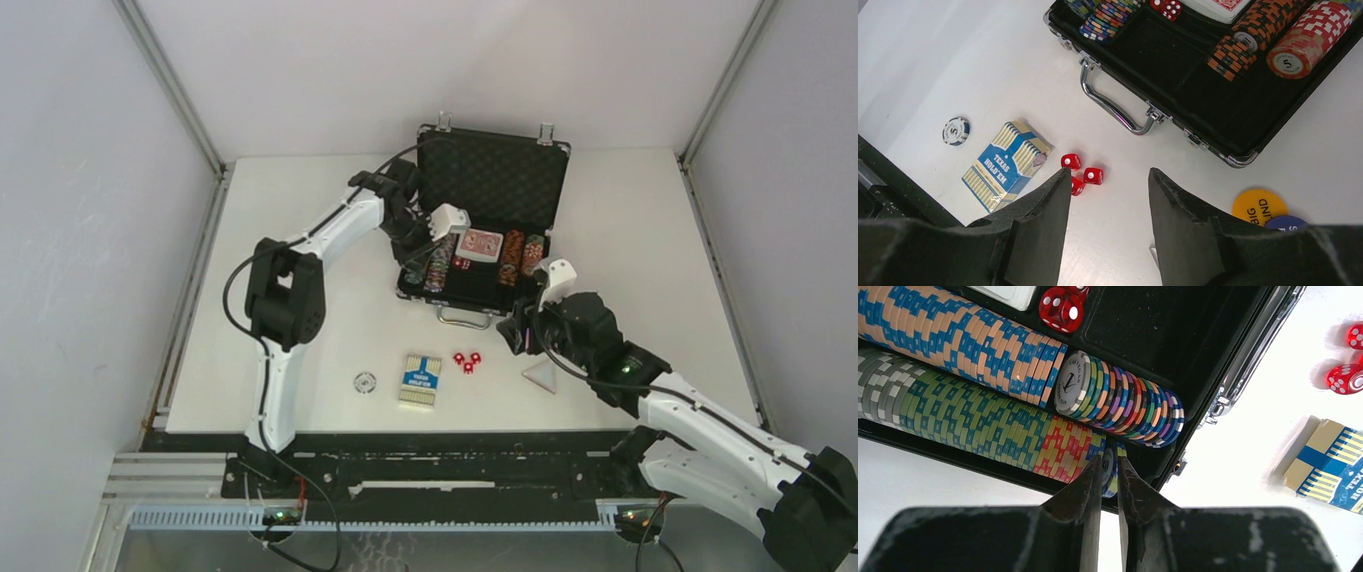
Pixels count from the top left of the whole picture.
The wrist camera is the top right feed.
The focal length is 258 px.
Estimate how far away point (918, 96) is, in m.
0.401
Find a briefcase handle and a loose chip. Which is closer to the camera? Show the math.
Briefcase handle: pixel (1114, 111), depth ≈ 30.1 cm
Loose chip: pixel (956, 131), depth ≈ 35.7 cm
Depths: 30.1 < 35.7
Answer: briefcase handle
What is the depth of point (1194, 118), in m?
0.243
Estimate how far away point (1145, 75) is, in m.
0.299
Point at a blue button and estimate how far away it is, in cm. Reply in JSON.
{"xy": [1288, 222], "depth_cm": 23.0}
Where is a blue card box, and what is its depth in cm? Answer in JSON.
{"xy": [1007, 163], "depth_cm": 30.4}
